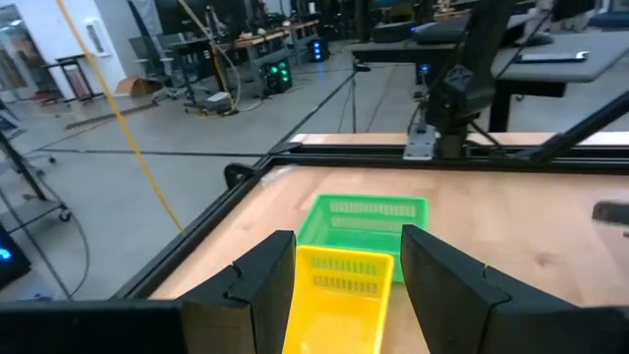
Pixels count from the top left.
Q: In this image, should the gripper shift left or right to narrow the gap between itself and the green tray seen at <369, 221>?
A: right
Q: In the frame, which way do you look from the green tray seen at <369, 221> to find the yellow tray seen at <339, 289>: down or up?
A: down
